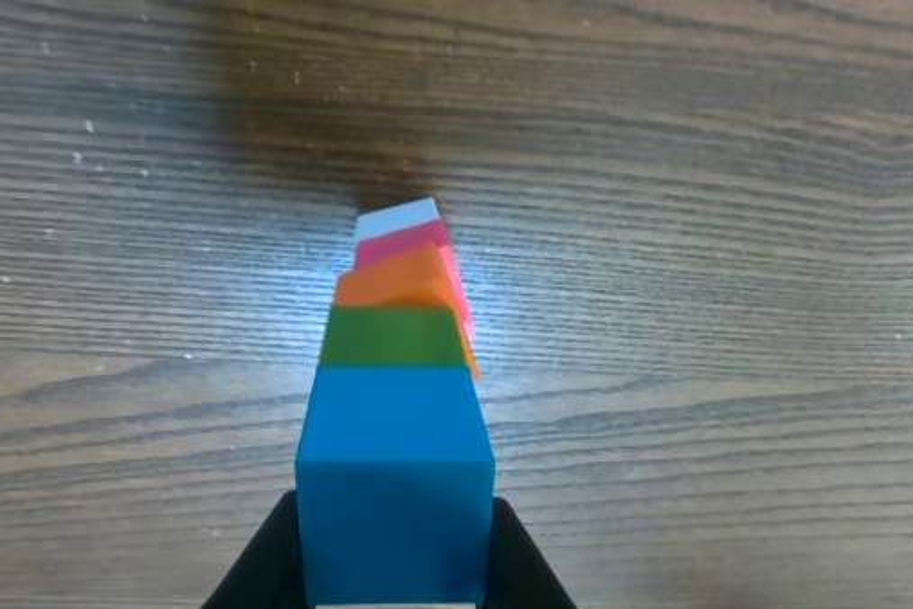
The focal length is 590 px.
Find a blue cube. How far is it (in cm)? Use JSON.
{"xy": [393, 460], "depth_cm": 7.5}
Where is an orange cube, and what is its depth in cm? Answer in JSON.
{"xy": [406, 280], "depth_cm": 12.6}
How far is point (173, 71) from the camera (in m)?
0.172
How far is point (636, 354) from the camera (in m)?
0.216
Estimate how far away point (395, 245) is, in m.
0.156
